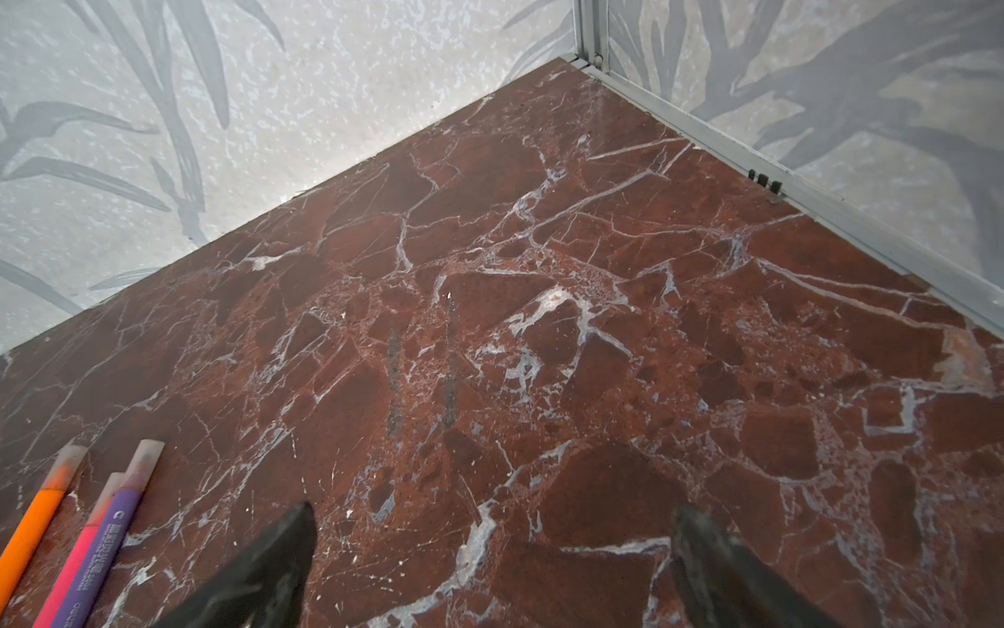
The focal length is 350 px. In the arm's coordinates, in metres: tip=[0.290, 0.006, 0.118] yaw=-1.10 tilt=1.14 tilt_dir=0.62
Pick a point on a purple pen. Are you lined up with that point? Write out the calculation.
Purple pen: at (102, 561)
Where the gripper would land if it went straight down: (553, 558)
Offset right in the image ≈ -0.314 m
Offset up in the image ≈ 0.007 m
Image right, in the arm's axes = (cos(yaw), sin(yaw)) = (cos(-1.10), sin(-1.10)) = (0.454, -0.891)
Image up, in the arm's axes = (-sin(yaw), cos(yaw)) = (0.891, 0.454)
Move = offset right × image right + offset up × image up = -0.314 × (0.454, -0.891) + 0.007 × (0.891, 0.454) = (-0.136, 0.283) m
New position = tip + move = (0.290, 0.006) + (-0.136, 0.283) = (0.154, 0.289) m
Distance to move = √((-0.136)² + 0.283²) = 0.314 m
Lined up (within 0.02 m)? 0.314 ≥ 0.02, so no
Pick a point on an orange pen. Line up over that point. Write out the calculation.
Orange pen: at (71, 456)
Where the gripper would land if it went straight down: (553, 558)
Offset right in the image ≈ -0.415 m
Offset up in the image ≈ 0.083 m
Image right, in the arm's axes = (cos(yaw), sin(yaw)) = (cos(-1.10), sin(-1.10)) = (0.454, -0.891)
Image up, in the arm's axes = (-sin(yaw), cos(yaw)) = (0.891, 0.454)
Move = offset right × image right + offset up × image up = -0.415 × (0.454, -0.891) + 0.083 × (0.891, 0.454) = (-0.114, 0.407) m
New position = tip + move = (0.290, 0.006) + (-0.114, 0.407) = (0.176, 0.413) m
Distance to move = √((-0.114)² + 0.407²) = 0.423 m
Lined up before the move (within 0.02 m)? 0.423 ≥ 0.02, so no
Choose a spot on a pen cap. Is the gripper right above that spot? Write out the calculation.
Pen cap: at (148, 452)
Where the gripper would land if it went straight down: (553, 558)
Offset right in the image ≈ -0.319 m
Offset up in the image ≈ 0.077 m
Image right, in the arm's axes = (cos(yaw), sin(yaw)) = (cos(-1.10), sin(-1.10)) = (0.454, -0.891)
Image up, in the arm's axes = (-sin(yaw), cos(yaw)) = (0.891, 0.454)
Move = offset right × image right + offset up × image up = -0.319 × (0.454, -0.891) + 0.077 × (0.891, 0.454) = (-0.076, 0.319) m
New position = tip + move = (0.290, 0.006) + (-0.076, 0.319) = (0.214, 0.325) m
Distance to move = √((-0.076)² + 0.319²) = 0.328 m
Lined up (within 0.02 m)? 0.328 ≥ 0.02, so no
